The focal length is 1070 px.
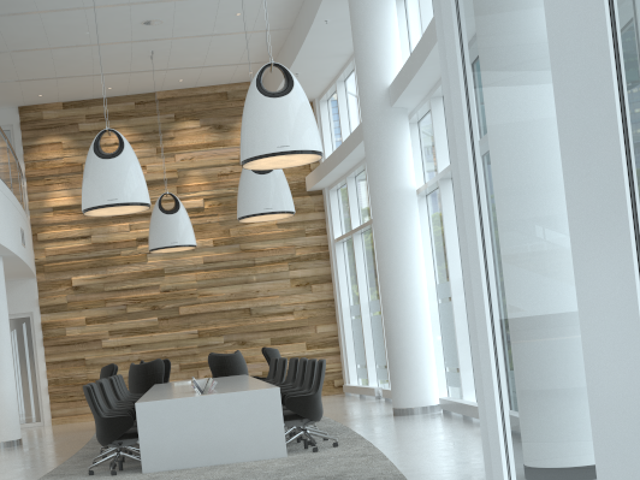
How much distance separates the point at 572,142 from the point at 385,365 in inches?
671

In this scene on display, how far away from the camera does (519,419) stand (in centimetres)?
564

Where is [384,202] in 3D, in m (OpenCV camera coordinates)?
(0.89, -0.51, 15.13)

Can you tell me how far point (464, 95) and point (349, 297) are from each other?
16298 mm

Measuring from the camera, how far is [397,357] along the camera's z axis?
49.1ft

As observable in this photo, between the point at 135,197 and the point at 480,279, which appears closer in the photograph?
the point at 480,279

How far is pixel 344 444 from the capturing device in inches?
457

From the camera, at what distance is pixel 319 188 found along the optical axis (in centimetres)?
2232

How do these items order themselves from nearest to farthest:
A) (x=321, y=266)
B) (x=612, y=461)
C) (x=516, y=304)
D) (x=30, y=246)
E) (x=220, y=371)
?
(x=612, y=461), (x=516, y=304), (x=220, y=371), (x=30, y=246), (x=321, y=266)

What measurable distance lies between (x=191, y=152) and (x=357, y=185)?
12.8ft

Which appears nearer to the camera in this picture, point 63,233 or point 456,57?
point 456,57

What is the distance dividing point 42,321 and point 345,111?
7546mm

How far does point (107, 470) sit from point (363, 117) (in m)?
6.57

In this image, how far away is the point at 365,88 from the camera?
50.4ft

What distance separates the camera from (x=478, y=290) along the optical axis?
5781 millimetres

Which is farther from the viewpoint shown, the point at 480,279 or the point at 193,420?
the point at 193,420

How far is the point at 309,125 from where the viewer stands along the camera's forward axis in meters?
11.2

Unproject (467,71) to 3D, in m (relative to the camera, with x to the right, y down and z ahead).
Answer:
(0.78, -0.89, 5.87)

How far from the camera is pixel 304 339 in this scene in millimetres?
22228

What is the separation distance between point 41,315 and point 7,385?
527 cm

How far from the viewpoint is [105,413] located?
11.7 metres

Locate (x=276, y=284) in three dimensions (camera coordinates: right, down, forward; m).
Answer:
(-0.92, 0.93, 22.31)

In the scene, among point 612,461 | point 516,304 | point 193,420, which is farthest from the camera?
point 193,420
